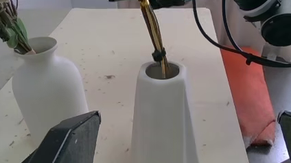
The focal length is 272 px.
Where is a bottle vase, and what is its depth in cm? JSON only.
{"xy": [48, 89], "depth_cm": 28.1}
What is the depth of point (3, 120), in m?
0.391
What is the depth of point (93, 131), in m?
0.095
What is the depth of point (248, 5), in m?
0.372
